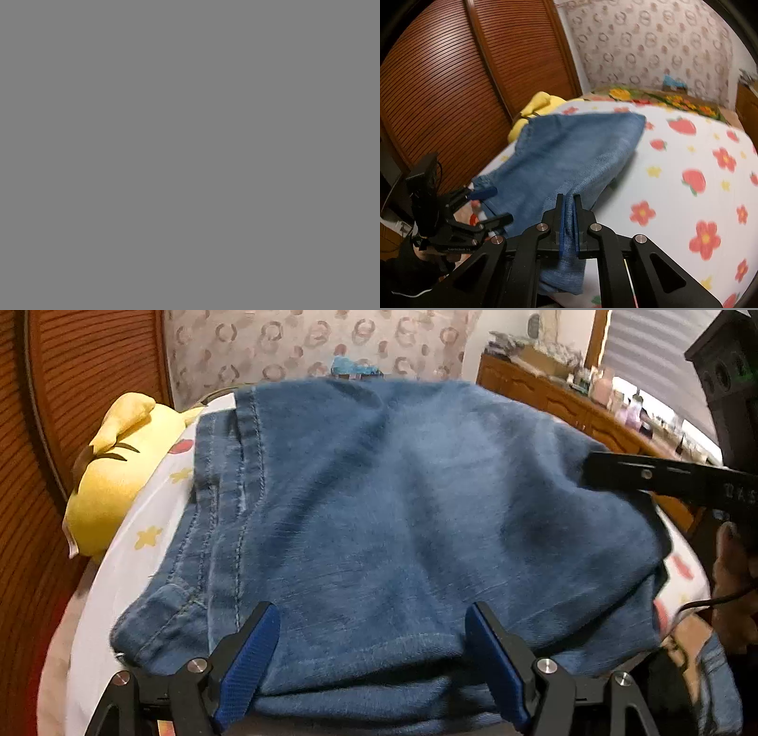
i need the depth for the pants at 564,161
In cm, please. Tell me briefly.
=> It's about 26.3 cm away.
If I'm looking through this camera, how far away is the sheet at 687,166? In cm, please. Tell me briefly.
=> 21.9 cm, roughly.
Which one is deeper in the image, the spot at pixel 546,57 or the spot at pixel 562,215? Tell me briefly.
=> The spot at pixel 546,57 is deeper.
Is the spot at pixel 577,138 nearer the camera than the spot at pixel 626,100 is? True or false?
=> True
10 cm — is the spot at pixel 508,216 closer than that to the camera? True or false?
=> False
